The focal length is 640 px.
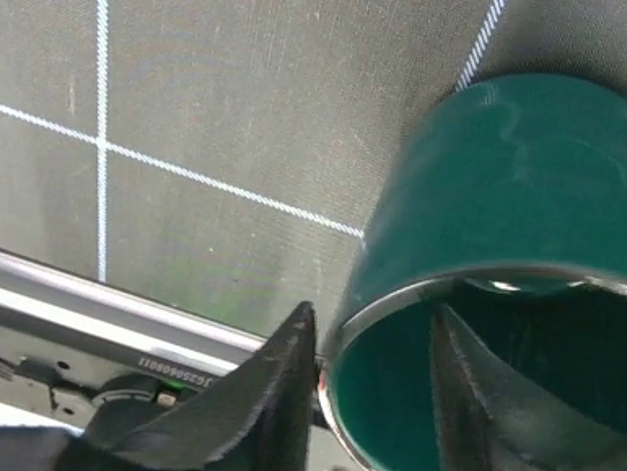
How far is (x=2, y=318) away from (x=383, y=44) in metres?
0.223

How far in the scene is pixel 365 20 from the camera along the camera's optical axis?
0.171 meters

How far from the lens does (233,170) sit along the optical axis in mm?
217

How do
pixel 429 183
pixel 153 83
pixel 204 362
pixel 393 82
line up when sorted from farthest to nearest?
pixel 204 362, pixel 153 83, pixel 393 82, pixel 429 183

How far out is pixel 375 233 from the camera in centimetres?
14.5

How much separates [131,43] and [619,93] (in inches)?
5.53

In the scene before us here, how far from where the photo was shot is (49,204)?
9.90 inches

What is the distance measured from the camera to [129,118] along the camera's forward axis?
214mm

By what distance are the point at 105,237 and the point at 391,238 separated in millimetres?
155

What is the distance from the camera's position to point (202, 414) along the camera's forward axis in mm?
87

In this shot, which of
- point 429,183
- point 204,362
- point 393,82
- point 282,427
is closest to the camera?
point 282,427

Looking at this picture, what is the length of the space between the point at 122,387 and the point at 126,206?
0.098 meters

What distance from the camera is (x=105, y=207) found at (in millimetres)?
245

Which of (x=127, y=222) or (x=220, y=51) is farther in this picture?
(x=127, y=222)

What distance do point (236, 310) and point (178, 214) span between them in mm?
50

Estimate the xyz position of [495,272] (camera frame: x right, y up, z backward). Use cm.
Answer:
(3.2, -0.6, -10.8)

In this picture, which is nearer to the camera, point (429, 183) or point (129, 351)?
point (429, 183)

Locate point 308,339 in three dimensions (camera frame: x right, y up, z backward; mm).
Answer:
(-1, -21, -131)

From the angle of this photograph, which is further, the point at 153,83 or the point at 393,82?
the point at 153,83

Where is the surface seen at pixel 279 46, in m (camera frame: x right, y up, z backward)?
(-0.009, 0.053, -0.183)

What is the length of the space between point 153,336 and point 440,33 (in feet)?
0.614

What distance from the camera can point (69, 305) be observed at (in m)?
0.289

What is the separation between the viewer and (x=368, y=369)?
0.155 meters
